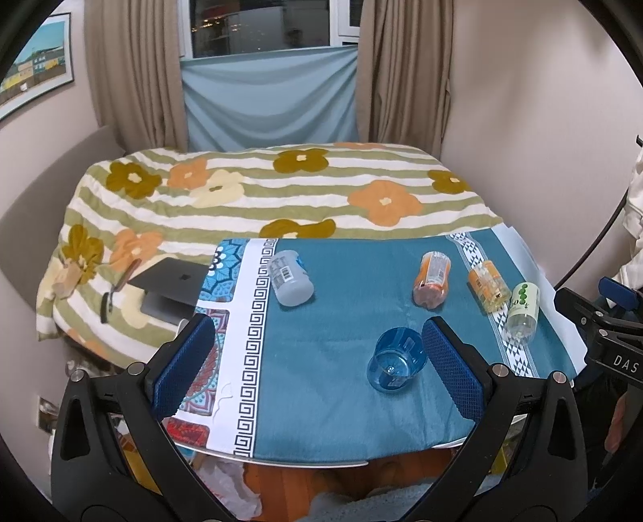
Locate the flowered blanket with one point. (281, 188)
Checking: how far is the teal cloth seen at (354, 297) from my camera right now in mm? 408
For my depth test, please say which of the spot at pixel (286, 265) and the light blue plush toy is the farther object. not in the image
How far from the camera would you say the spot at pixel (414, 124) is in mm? 1399
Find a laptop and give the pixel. (170, 281)
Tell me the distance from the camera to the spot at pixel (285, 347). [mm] 344
